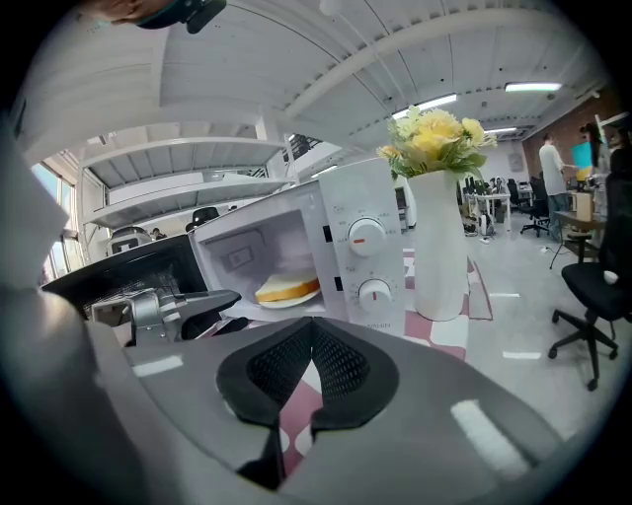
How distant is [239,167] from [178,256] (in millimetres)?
1882

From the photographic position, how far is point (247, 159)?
60.60 inches

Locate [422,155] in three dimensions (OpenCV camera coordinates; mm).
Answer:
(141, -120, 155)

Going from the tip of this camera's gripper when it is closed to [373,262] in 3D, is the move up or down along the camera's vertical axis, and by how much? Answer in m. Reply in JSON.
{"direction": "up", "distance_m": 0.033}

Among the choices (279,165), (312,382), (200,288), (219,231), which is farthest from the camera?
(279,165)

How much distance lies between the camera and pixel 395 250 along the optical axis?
0.15 m

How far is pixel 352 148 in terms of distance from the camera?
3.65 metres

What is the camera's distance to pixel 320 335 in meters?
0.09

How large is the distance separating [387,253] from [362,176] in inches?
3.50

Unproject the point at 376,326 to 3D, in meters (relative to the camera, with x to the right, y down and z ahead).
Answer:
(0.085, 0.114, 0.186)

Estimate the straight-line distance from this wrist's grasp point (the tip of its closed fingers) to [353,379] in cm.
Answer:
5.6

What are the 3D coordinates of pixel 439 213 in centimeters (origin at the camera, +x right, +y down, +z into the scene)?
(16.7, -4.4, 16.5)

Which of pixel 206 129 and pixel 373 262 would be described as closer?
pixel 373 262

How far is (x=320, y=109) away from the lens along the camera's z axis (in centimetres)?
216.5

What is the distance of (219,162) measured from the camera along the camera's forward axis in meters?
1.36

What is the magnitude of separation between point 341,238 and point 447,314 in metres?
0.22

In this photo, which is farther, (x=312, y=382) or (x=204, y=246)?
(x=204, y=246)

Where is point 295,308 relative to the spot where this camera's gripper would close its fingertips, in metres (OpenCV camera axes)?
(-0.031, 0.064, 0.159)

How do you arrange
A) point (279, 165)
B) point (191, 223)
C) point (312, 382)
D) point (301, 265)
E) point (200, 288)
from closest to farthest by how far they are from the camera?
point (312, 382)
point (200, 288)
point (301, 265)
point (191, 223)
point (279, 165)

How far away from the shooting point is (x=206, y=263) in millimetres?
313

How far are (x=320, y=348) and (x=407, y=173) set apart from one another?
25.4cm

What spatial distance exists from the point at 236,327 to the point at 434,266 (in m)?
0.30

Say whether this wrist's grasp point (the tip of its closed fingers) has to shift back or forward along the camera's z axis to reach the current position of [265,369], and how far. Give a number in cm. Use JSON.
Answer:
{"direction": "back", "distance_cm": 4.9}

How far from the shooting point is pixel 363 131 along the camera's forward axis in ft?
10.22

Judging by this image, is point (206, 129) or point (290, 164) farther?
point (206, 129)

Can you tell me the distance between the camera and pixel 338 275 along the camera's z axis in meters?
0.22

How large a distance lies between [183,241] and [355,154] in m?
5.08
